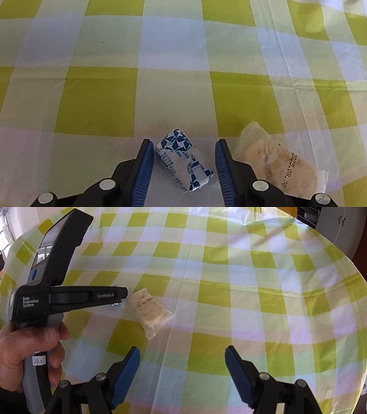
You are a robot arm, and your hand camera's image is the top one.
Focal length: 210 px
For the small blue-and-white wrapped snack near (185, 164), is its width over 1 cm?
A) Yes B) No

A

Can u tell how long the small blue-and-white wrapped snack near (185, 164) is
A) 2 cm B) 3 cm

B

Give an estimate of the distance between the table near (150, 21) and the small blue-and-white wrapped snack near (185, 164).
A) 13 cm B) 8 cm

A

